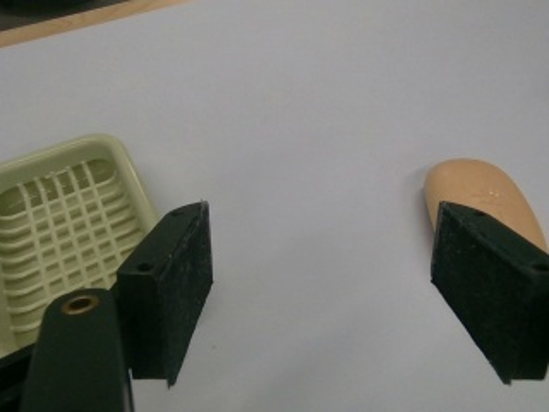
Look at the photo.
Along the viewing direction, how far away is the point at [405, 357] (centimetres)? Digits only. 17.7
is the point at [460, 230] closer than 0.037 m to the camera No
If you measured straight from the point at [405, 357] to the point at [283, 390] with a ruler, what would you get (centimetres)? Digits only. 6.1
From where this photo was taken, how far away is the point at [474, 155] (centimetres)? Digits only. 25.6
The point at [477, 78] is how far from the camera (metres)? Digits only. 0.308
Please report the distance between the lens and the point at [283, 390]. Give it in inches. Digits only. 6.7
